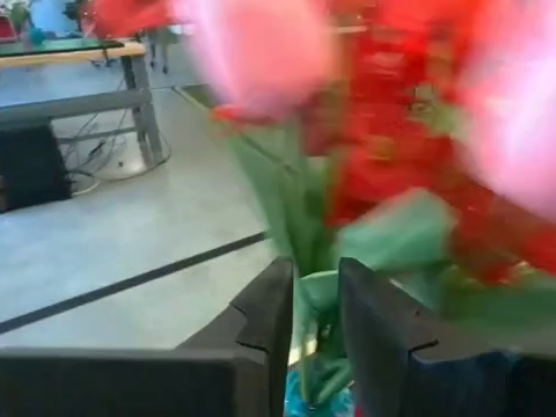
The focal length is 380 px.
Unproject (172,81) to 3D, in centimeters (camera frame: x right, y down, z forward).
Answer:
(-135.8, -162.5, 484.2)

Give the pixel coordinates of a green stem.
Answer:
[316, 293]

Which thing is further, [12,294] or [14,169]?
[14,169]

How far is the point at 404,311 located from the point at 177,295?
70.47 inches

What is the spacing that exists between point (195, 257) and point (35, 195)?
4.489 ft

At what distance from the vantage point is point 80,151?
117.25 inches

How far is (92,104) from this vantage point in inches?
109.72

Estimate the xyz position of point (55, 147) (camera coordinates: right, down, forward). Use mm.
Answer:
(-1474, -401, 2496)

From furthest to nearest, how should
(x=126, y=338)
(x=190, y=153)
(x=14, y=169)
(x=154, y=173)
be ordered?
(x=190, y=153) > (x=154, y=173) > (x=14, y=169) > (x=126, y=338)

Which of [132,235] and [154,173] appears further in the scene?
[154,173]

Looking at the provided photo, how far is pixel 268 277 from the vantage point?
88 millimetres

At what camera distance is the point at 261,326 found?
0.216ft

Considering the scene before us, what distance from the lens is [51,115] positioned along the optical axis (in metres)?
2.629

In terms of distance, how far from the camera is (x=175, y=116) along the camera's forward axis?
4082 mm

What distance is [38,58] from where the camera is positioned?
2.556 metres

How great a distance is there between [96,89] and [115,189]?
3.236 ft

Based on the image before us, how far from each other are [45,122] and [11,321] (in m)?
1.374

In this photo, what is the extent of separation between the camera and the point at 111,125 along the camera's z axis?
3.061 metres
